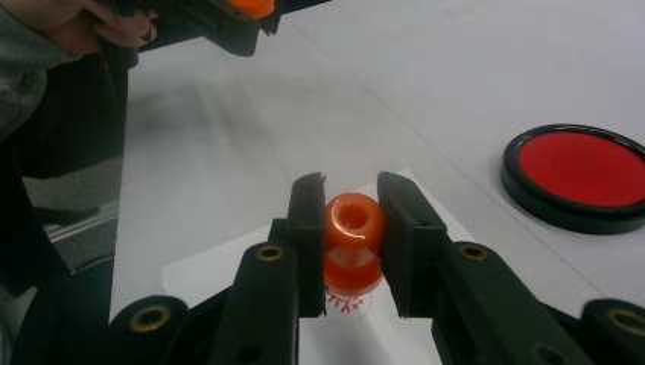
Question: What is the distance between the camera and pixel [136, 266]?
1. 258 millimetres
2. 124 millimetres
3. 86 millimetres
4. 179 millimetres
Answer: 4

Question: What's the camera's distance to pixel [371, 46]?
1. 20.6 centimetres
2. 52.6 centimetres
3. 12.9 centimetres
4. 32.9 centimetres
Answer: 4

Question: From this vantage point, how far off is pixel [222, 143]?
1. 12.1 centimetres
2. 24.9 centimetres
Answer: 2

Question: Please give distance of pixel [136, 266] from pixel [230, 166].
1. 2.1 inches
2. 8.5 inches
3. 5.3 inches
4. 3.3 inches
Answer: 4

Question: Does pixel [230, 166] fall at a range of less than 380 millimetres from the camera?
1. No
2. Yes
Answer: 2

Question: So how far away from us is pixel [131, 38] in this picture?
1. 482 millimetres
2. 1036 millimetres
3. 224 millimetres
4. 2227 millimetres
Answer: 3

